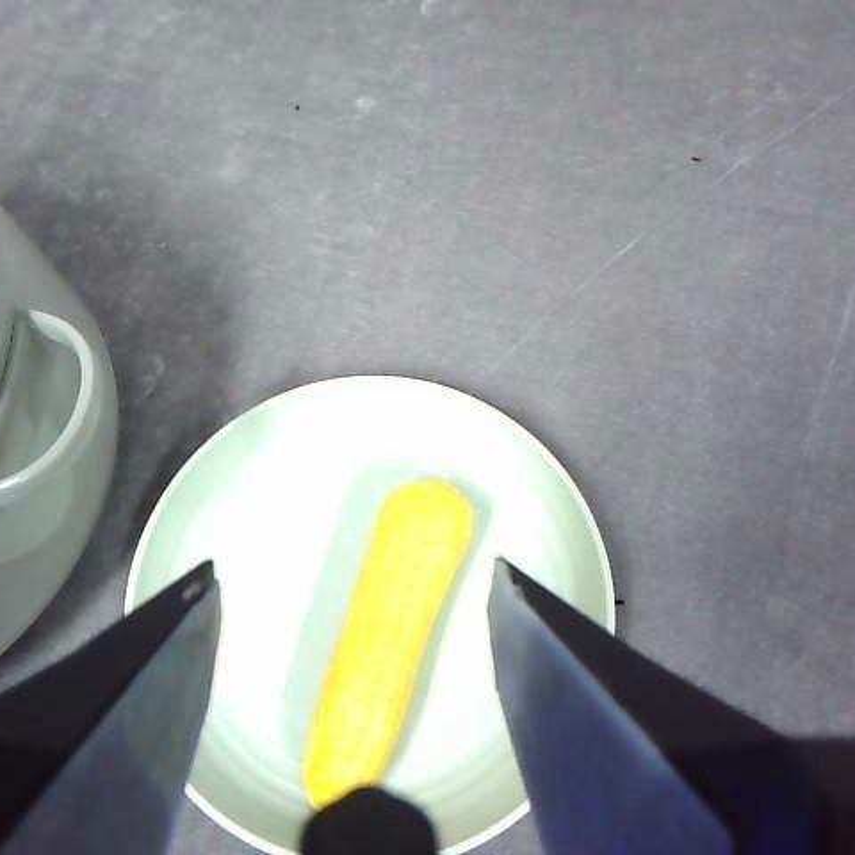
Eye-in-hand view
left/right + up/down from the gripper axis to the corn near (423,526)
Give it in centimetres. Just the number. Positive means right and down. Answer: [+2.7, +8.2]
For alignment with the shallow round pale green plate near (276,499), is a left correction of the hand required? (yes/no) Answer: Yes.
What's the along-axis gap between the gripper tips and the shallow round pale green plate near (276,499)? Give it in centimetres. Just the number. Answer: 21.7
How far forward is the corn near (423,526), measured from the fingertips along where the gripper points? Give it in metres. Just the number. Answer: 0.171
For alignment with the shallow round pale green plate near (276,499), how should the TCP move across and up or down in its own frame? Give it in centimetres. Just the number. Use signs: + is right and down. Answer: [-3.6, +9.3]
